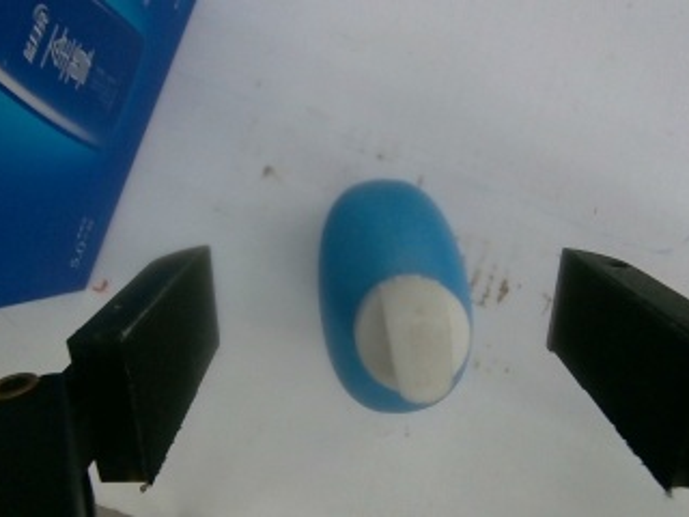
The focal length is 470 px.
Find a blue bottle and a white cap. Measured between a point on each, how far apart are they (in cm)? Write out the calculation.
Blue bottle: at (392, 283), depth: about 13.9 cm
White cap: at (412, 328), depth: about 12.7 cm
Difference in the image plane: about 1.2 cm
Depth difference = 13.9 - 12.7 = 1.2 cm
Total distance = sqrt(difference in the image plane^2 + depth difference^2) = sqrt(1.2^2 + 1.2^2) = 1.7 cm
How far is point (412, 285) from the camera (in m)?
0.136
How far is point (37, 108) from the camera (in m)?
0.196
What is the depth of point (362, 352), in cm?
13.6
